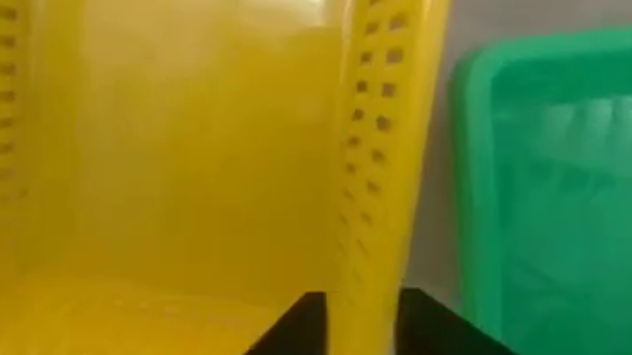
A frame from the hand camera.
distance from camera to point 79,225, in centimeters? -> 19.0 centimetres
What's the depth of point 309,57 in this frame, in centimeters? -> 18.4 centimetres
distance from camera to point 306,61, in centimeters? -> 18.4 centimetres
